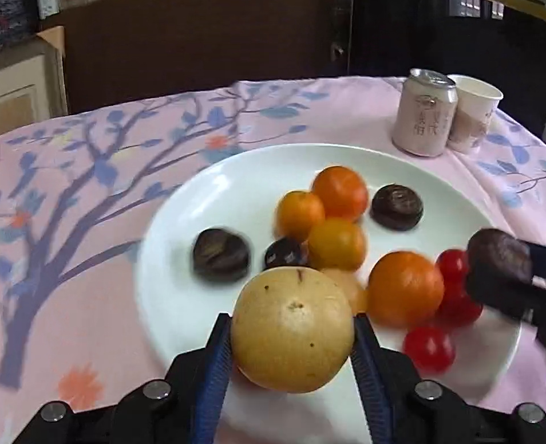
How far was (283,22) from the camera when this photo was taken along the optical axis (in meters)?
0.933

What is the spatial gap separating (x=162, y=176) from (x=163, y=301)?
0.170 meters

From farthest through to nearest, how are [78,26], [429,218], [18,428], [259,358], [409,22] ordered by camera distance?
[409,22] > [78,26] > [429,218] > [18,428] > [259,358]

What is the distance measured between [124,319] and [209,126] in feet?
0.860

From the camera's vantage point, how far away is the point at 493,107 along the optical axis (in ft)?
1.106

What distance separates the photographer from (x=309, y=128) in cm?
40.4

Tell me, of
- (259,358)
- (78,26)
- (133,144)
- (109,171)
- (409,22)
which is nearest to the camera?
(259,358)

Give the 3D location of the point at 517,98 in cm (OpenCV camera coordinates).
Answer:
(94.6, -50.1, 108.0)

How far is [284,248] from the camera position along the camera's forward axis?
0.221 metres

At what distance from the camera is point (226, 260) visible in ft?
0.722

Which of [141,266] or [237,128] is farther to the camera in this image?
[237,128]

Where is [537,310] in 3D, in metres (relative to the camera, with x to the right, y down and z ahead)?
(0.101, 0.033, 0.105)

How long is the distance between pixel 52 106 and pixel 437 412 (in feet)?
3.642

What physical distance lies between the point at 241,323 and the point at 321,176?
171 mm

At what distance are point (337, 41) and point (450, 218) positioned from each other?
3.034 feet

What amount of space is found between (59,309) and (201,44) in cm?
91.7

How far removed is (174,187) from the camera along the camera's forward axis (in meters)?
0.317

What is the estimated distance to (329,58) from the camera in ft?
3.357

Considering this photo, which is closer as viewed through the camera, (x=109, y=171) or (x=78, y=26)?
(x=109, y=171)

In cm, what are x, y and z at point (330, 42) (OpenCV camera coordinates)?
(17.3, -56.2, 99.4)

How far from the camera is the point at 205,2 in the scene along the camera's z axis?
0.857 metres

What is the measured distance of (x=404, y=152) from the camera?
381 mm

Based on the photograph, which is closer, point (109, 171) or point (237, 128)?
point (109, 171)
